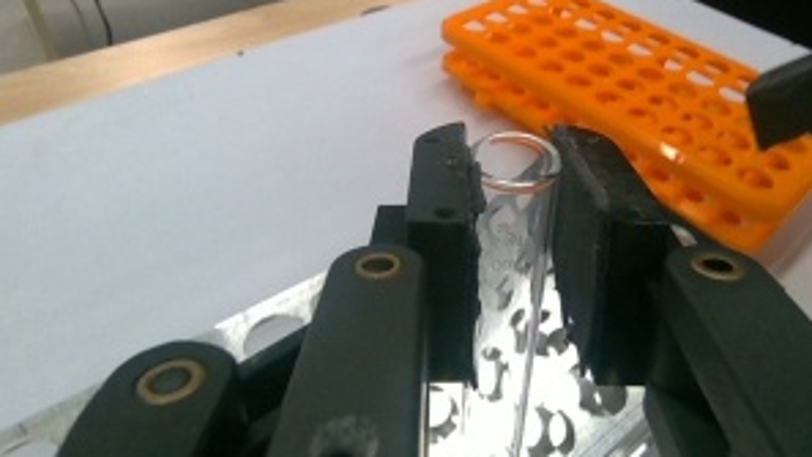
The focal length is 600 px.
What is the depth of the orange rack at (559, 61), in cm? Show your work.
Physical size ≈ 24.0 cm
Opposite edges: (461, 13), (809, 192)
Size in pixels = √((809 - 461)² + (192 - 13)²) = 391 px
Depth = focal length · physical size / size in pixels = 600 · 24.0 / 391 = 36.8 cm
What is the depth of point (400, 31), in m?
0.495
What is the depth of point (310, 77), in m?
0.432
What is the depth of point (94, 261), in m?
0.294
